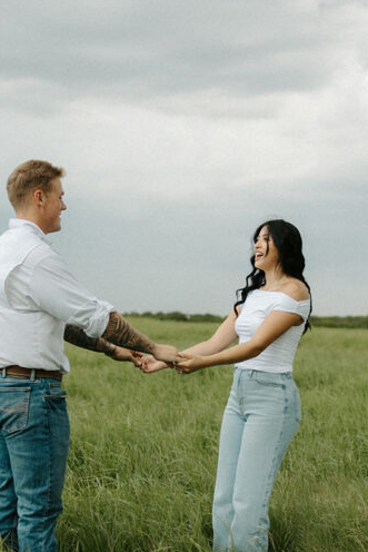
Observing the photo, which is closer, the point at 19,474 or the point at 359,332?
the point at 19,474

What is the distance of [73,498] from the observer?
5.37 metres

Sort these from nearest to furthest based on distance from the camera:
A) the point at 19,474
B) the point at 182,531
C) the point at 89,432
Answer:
1. the point at 19,474
2. the point at 182,531
3. the point at 89,432

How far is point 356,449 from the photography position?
7.78 meters

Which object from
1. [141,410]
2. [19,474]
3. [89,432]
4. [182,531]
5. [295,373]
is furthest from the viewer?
[295,373]

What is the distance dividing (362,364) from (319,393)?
6391 mm

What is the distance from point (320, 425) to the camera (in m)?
8.72

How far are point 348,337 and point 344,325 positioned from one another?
16.6m

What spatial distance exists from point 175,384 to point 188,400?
1.31 m

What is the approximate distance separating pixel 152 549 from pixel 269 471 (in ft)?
3.34

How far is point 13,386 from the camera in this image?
162 inches

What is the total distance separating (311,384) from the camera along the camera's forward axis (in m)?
13.0

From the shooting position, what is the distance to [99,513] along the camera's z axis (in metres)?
5.18

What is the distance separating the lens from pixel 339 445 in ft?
25.8

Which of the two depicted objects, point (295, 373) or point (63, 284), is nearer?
point (63, 284)

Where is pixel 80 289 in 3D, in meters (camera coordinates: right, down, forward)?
(-0.59, 0.08, 4.24)

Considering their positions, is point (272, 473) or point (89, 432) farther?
point (89, 432)

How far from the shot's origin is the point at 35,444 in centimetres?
410

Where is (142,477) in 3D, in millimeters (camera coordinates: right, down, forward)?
(-346, 1698, 6225)

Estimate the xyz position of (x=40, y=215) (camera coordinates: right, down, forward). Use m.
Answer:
(-0.84, -0.35, 4.37)

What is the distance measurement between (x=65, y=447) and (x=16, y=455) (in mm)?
289

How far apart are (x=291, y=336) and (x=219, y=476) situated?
0.99m

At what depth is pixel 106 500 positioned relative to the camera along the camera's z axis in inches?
211
